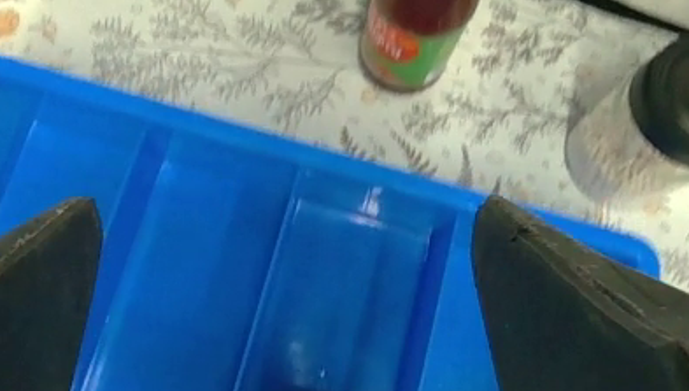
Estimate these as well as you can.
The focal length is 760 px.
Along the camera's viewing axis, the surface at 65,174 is 0.430m out.
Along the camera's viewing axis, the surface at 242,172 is 0.413m out.
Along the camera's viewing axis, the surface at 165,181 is 0.434m out.
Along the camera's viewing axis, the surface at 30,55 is 0.449m out.
